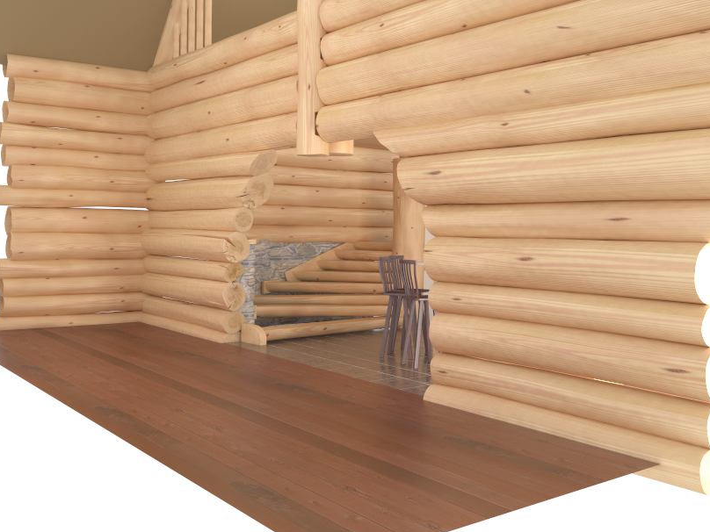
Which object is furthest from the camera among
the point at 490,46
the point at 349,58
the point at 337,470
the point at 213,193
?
the point at 213,193

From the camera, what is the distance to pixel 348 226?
46.6 feet

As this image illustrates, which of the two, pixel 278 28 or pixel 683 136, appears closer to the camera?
pixel 683 136

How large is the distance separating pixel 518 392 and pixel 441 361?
1.03 meters

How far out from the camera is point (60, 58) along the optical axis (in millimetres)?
12802

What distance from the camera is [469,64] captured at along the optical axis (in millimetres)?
7376

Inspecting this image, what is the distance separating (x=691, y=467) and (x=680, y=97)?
2.68 m

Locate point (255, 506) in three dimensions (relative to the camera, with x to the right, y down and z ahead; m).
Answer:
(-0.60, 1.46, 4.80)

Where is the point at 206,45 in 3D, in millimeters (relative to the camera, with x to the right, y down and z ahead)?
(-2322, -3468, 12180)

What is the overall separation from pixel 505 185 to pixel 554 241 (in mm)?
683

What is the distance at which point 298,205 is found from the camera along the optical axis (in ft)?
44.6

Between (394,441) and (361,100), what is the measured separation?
4140mm

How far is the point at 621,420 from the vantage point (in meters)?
6.07

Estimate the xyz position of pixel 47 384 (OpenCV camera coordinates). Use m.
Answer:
(-3.24, 1.25, 8.37)

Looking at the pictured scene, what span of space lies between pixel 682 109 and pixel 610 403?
7.63ft

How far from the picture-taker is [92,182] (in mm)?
13188

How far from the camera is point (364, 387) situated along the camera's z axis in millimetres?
8361

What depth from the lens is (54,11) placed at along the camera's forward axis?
1222cm

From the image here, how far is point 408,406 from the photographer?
24.5 feet

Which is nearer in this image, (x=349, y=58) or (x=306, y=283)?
(x=349, y=58)

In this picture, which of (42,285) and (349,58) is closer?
(349,58)

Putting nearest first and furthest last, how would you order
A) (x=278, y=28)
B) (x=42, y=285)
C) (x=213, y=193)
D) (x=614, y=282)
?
(x=614, y=282)
(x=278, y=28)
(x=213, y=193)
(x=42, y=285)

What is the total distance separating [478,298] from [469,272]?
26 cm
